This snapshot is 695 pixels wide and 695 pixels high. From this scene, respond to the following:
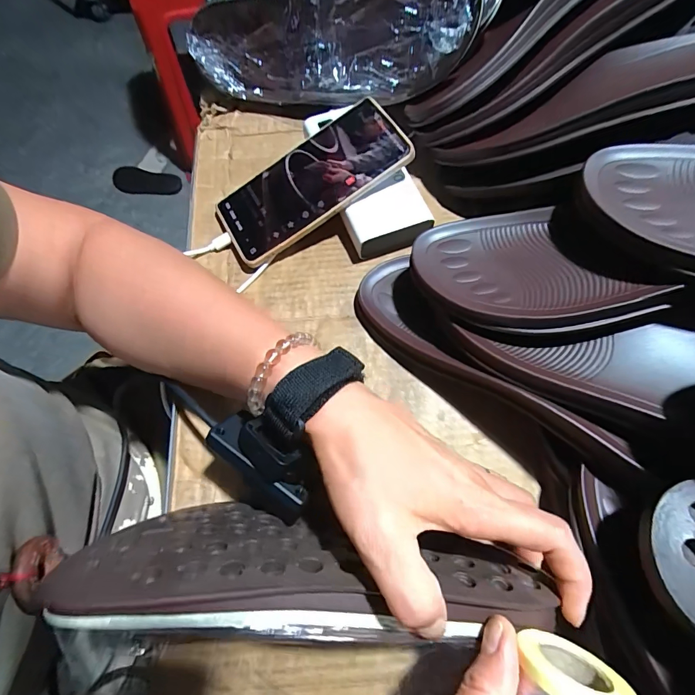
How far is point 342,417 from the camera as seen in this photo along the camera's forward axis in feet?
0.656

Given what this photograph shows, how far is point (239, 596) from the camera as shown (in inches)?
6.61

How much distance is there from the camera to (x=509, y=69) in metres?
0.315

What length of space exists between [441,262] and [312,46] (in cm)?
24.6

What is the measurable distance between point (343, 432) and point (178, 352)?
0.115m

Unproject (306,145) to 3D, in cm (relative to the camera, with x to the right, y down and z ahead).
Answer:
(-3.6, -17.6, 34.3)

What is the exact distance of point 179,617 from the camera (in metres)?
0.165

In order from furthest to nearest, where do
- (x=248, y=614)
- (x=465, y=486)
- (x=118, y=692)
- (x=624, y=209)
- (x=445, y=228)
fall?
(x=118, y=692), (x=445, y=228), (x=624, y=209), (x=465, y=486), (x=248, y=614)

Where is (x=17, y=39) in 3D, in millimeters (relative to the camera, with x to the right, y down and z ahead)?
(-1062, -992, 1265)

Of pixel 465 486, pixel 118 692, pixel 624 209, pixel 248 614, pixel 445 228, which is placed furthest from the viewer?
pixel 118 692

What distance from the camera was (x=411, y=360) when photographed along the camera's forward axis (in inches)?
11.61

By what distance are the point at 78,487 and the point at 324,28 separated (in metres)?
0.422

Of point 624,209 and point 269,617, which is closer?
point 269,617

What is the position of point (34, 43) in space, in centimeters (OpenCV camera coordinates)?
(-101.9, -98.9, 128.0)

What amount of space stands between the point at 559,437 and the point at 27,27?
1888 mm

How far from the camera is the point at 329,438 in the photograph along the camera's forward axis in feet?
0.639

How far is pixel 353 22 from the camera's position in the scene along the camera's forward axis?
335 mm

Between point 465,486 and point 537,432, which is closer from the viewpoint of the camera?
point 465,486

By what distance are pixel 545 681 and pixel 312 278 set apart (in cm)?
28.2

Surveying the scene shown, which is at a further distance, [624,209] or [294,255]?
[294,255]

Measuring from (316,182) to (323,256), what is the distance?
0.061m

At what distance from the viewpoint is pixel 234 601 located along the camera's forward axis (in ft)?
0.551

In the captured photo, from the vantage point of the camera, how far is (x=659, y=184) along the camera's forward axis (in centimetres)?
24.0
